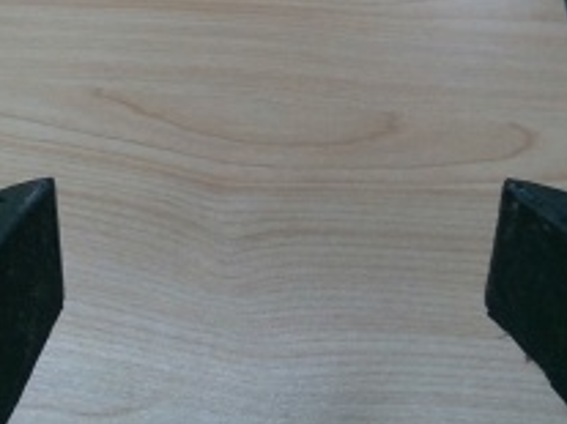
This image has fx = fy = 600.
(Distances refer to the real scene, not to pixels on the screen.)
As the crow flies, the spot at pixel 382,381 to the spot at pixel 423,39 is 119mm.
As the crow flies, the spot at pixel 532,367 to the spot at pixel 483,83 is 93mm.
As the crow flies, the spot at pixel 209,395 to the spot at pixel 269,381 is 16mm.
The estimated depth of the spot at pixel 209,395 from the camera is 150mm.
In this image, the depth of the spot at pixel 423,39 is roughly 210mm.
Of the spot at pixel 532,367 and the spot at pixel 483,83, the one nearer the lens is the spot at pixel 532,367.
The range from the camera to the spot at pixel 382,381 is 156mm.
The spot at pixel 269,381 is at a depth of 153mm.
